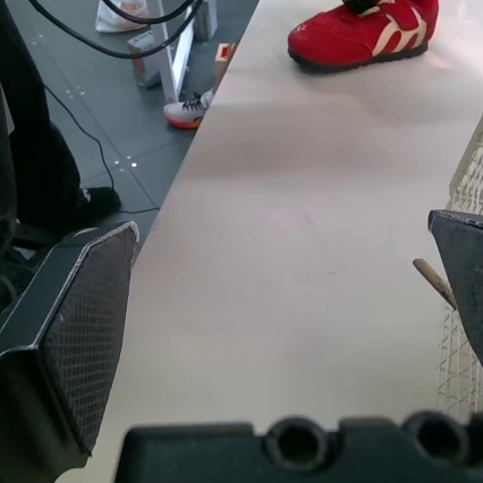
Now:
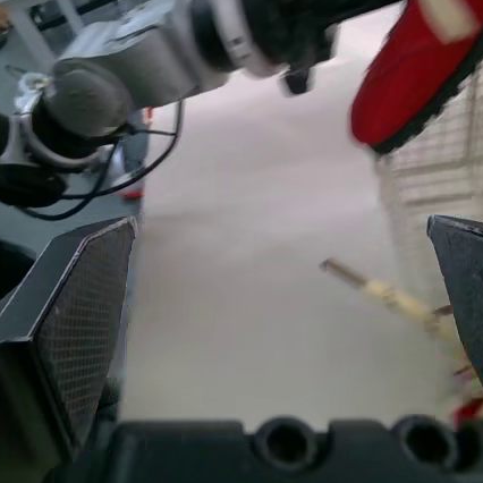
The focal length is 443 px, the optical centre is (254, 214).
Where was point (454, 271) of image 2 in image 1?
on the gripper
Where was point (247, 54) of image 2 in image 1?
moved
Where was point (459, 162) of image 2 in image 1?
out of view
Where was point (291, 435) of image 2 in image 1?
on the gripper
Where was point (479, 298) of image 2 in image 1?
on the gripper
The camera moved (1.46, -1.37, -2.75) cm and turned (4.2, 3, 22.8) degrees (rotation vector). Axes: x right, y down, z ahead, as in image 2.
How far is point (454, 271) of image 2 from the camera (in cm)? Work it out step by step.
Same point in image 1: it moves with the camera, so can't triangulate
Estimated depth ≈ 9.4 cm
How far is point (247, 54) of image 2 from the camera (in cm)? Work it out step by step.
Same point in image 1: it moved, so can't triangulate
Estimated depth ≈ 24.2 cm
